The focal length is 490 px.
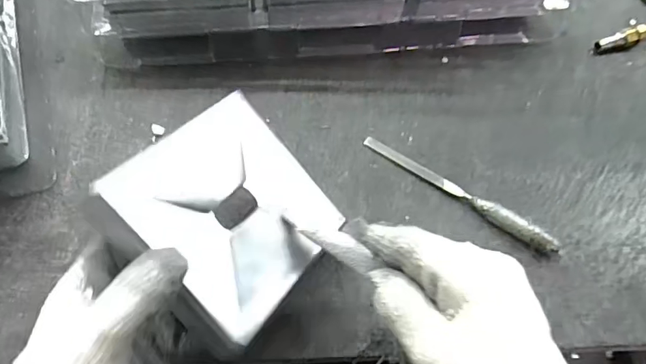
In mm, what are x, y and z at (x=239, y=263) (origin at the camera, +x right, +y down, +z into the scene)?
(-53, 52, 309)

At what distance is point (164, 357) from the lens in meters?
0.312

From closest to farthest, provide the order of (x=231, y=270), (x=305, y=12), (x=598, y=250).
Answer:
(x=231, y=270)
(x=598, y=250)
(x=305, y=12)

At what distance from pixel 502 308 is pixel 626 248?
0.202 m

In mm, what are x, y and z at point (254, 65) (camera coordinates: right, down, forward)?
(-66, -113, 471)

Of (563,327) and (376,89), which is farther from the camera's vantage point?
(376,89)

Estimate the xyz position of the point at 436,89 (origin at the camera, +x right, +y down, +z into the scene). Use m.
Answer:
(0.109, -0.089, 0.470)

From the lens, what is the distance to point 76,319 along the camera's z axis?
260 millimetres

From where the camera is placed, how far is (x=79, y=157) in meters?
0.417

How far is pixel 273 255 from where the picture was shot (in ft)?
1.070

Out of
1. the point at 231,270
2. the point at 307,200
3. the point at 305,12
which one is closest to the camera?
the point at 231,270

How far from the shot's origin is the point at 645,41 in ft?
1.680

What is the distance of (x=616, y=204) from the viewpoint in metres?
0.423

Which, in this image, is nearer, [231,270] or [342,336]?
[231,270]

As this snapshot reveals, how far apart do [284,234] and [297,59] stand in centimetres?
21.3

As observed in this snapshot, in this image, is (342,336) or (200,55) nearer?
(342,336)

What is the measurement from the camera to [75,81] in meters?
0.453

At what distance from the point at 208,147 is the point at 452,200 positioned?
20.9cm

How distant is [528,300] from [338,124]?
22.7cm

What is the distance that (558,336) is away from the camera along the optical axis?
368 mm

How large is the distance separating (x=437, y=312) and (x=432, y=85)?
26.1cm

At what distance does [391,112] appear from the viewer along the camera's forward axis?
0.455 m

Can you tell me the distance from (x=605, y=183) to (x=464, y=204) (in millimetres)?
130
